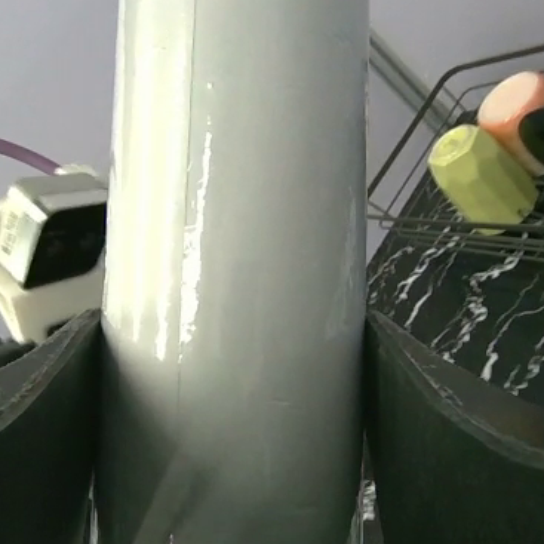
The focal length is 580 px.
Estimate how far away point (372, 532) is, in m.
0.580
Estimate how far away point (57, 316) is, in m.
0.244
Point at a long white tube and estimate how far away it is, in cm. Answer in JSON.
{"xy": [234, 307], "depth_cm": 10.9}
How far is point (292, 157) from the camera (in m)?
0.111
